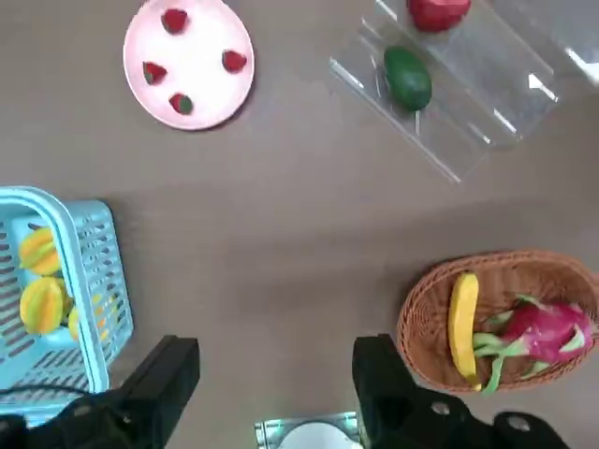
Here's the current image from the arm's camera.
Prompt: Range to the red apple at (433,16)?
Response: 421 millimetres or so.

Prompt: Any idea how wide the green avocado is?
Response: 55 millimetres

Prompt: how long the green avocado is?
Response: Probably 89 millimetres.

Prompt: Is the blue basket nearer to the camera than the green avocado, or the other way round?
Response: The green avocado is closest.

